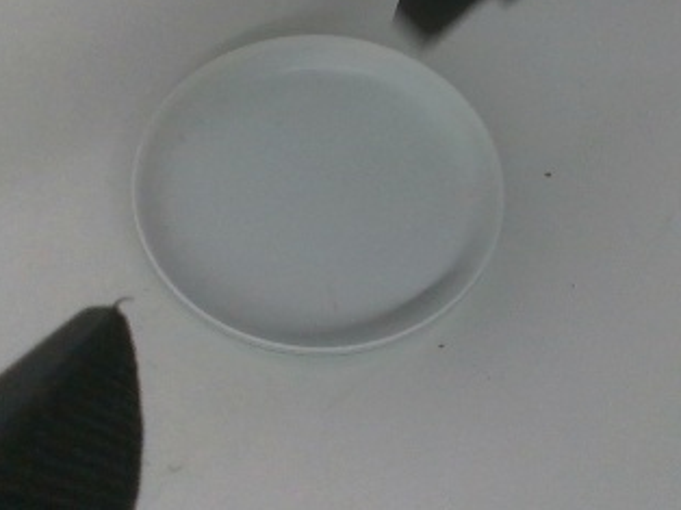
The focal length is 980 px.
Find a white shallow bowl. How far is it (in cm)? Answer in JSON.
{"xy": [319, 185], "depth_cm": 54.4}
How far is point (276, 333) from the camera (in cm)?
48.1
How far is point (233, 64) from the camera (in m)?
0.58
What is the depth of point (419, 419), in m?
0.47
